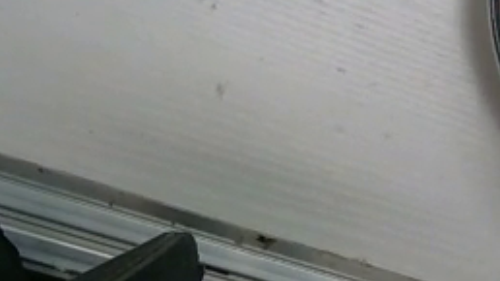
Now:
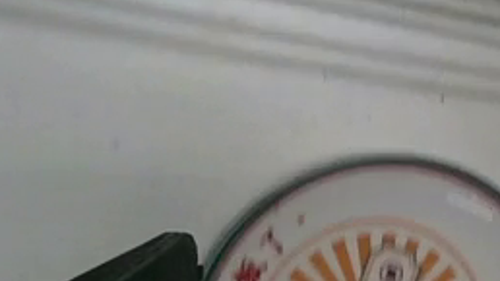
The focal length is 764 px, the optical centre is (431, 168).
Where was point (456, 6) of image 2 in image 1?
out of view
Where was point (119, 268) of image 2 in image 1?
on the gripper
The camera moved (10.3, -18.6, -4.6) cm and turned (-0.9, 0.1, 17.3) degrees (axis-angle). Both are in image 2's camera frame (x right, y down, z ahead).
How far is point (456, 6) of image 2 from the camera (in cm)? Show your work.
Same point in image 1: out of view, so can't triangulate
Estimated depth ≈ 36.9 cm
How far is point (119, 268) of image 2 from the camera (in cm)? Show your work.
Same point in image 1: it moves with the camera, so can't triangulate
Estimated depth ≈ 12.2 cm
